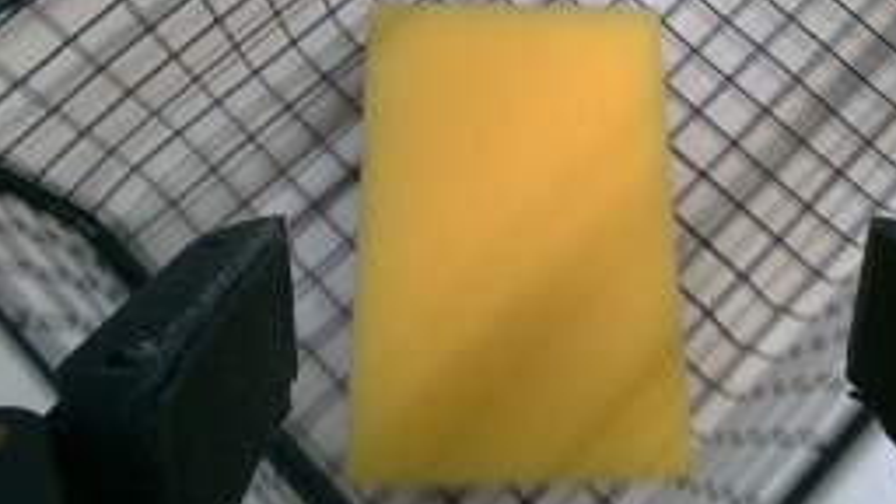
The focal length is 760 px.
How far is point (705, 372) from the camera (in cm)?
18.7
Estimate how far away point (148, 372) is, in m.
0.064
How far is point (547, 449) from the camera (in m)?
0.146
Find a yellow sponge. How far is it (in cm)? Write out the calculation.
Position in the image: (519, 239)
Endpoints: (519, 8), (519, 481)
Span in the image = 481 - 8 = 473 px
Physical span ~ 9.9 cm
Distance = focal length * physical span / span in the image = 760 * 9.9 / 473 = 15.9 cm
